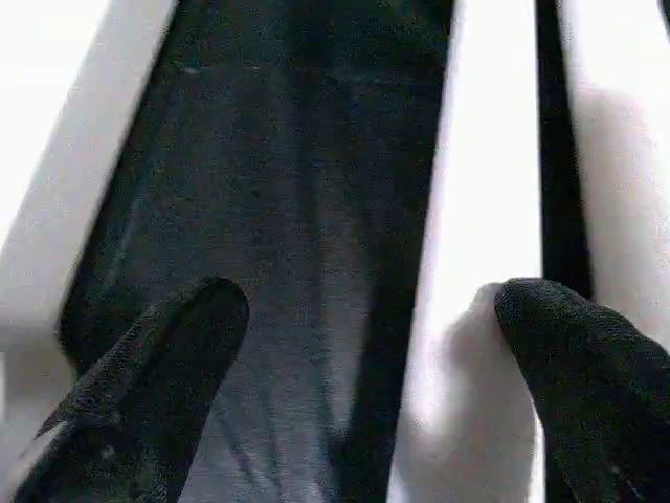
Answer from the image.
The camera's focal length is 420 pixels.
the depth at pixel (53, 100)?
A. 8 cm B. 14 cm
B.
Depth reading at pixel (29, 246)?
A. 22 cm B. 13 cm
B.
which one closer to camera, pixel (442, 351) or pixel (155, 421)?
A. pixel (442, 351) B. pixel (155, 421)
B.
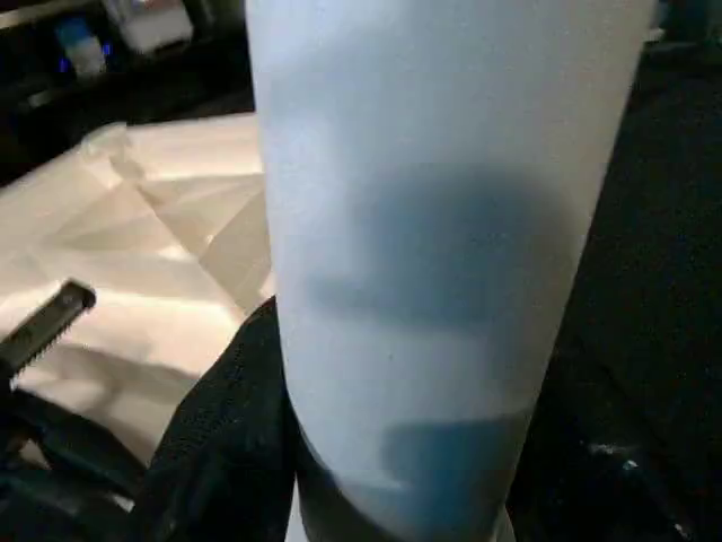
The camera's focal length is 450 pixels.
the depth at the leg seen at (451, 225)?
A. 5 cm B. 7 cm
A.
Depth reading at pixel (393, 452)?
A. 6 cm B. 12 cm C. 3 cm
A.
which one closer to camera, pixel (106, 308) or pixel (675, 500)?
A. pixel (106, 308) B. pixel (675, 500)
B.
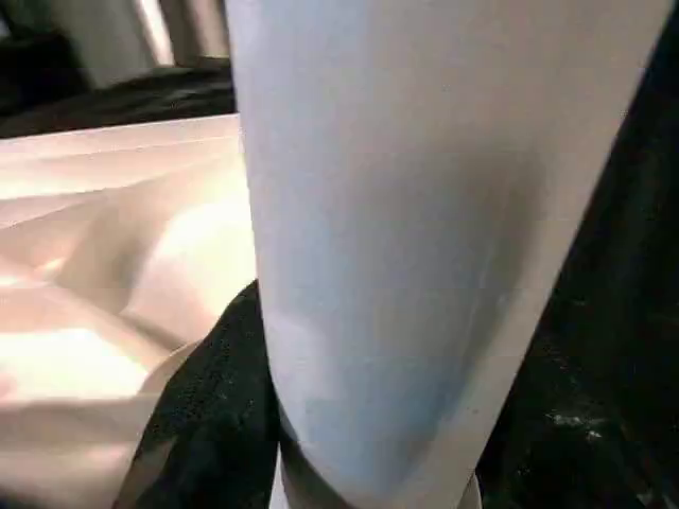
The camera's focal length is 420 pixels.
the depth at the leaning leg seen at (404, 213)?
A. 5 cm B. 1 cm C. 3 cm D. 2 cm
A.
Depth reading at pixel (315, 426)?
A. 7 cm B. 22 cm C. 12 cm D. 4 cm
A.
